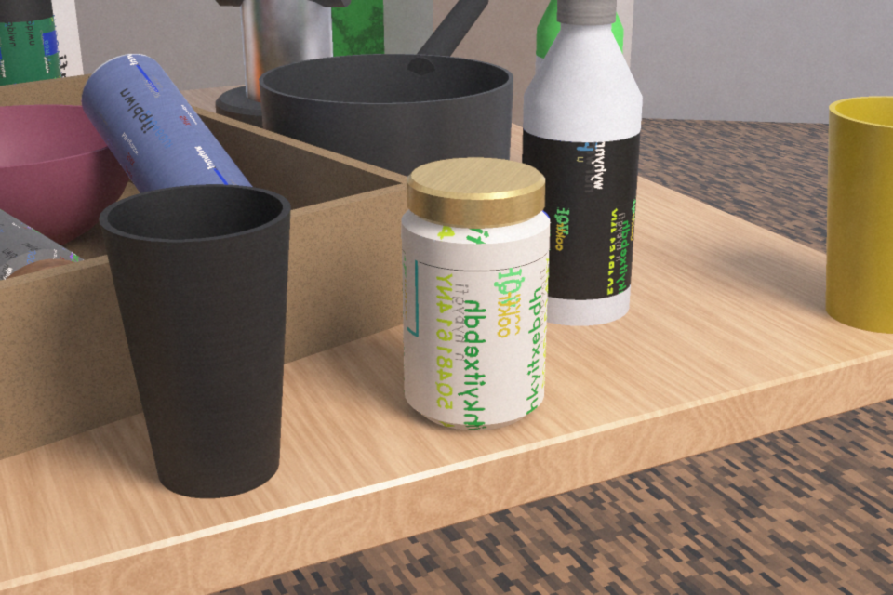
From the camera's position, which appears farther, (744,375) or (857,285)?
(857,285)

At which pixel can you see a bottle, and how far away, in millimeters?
(586, 164), 575 millimeters

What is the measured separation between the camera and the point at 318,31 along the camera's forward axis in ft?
3.101

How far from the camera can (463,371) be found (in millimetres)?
485

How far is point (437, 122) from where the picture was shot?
69.2 centimetres

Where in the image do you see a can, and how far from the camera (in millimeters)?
[153,127], 632 millimeters

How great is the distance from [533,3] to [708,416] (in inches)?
71.22

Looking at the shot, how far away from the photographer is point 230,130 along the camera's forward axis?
0.719m

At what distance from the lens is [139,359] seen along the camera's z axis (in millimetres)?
431

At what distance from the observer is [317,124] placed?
69.5 centimetres

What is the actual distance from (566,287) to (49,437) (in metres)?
0.269

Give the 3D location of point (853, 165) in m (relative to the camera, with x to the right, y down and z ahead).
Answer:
(0.206, -0.067, 0.573)

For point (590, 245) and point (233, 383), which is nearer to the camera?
point (233, 383)

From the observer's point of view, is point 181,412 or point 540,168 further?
point 540,168

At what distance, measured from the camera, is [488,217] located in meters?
0.461

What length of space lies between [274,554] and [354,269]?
6.93 inches

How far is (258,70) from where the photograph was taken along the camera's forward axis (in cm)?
95.0

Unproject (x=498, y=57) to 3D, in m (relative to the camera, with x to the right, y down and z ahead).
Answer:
(0.109, -0.507, 2.389)

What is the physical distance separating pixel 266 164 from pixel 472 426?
0.271 meters
